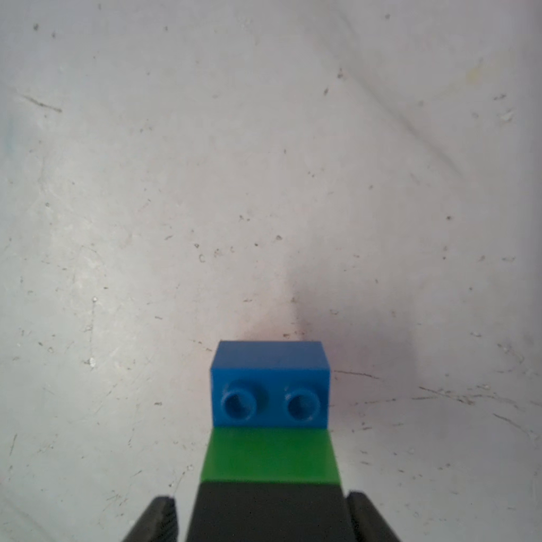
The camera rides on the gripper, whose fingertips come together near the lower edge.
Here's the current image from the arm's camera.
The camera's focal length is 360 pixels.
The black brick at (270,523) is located 2.9cm from the end effector's fingertips.
